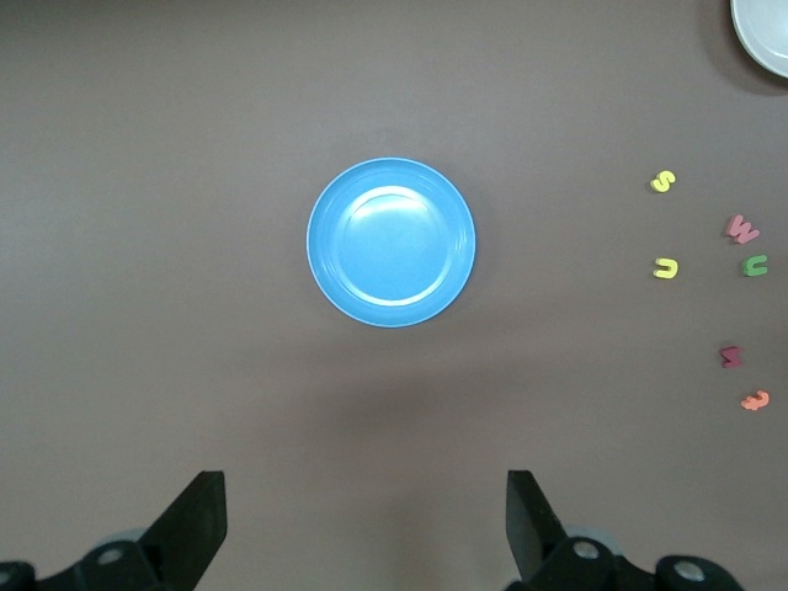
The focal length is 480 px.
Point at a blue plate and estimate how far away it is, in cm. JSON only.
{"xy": [389, 233], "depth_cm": 57.2}
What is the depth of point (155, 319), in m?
0.600
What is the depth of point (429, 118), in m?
0.556
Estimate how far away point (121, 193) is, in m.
0.577
